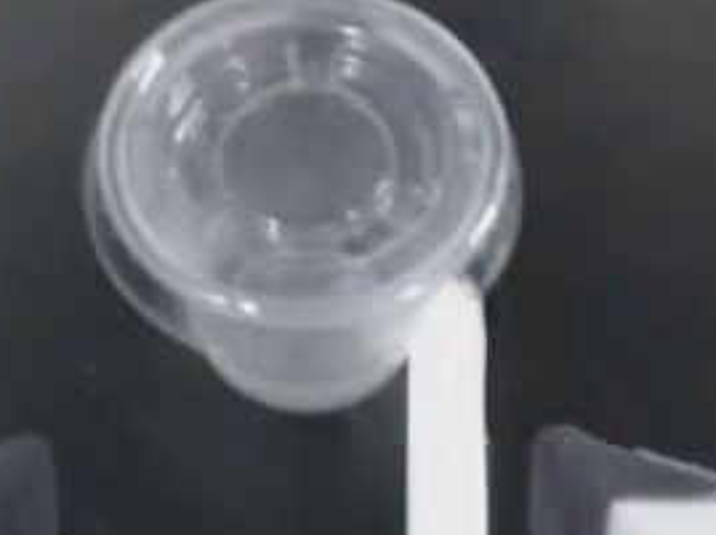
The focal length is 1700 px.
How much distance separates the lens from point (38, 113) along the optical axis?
0.618 feet

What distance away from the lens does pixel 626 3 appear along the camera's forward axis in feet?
0.646

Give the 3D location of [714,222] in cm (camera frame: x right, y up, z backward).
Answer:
(3.8, 0.5, -18.2)

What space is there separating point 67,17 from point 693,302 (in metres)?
0.077

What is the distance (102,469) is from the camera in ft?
0.546

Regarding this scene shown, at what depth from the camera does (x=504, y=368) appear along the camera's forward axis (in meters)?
0.172

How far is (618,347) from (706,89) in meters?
0.035

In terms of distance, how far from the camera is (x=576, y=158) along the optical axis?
18.6cm

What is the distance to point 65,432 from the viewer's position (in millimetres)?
168

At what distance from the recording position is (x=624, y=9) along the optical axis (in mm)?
197

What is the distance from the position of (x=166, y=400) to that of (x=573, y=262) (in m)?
0.045

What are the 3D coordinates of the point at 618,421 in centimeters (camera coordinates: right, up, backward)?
(2.6, -1.5, -16.9)

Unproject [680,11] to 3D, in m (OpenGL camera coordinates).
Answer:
(0.037, 0.029, -0.197)

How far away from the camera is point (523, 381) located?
0.563 ft

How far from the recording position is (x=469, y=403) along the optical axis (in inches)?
6.70
